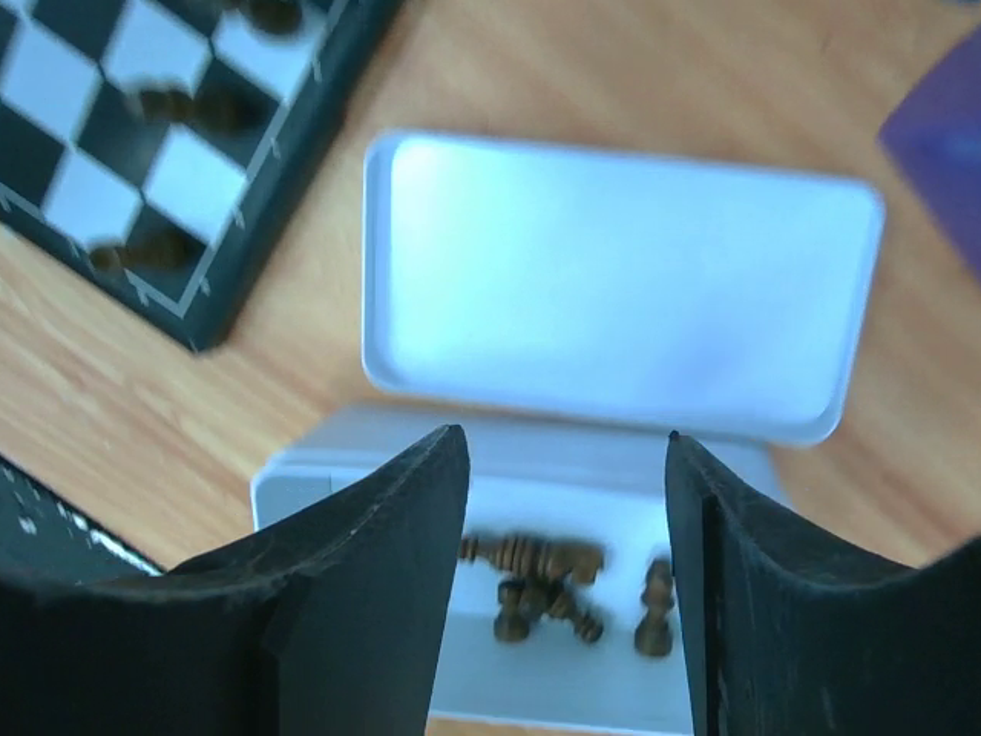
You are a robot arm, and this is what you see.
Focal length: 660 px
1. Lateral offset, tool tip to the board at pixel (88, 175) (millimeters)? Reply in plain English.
Centering the tool tip on the board at pixel (88, 175) calls for a sideways translation of 187 mm to the left.
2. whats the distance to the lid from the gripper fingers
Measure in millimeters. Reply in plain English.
The distance separating the lid from the fingertips is 119 mm.
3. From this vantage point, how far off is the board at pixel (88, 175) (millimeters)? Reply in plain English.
The distance from the camera to the board at pixel (88, 175) is 250 mm.
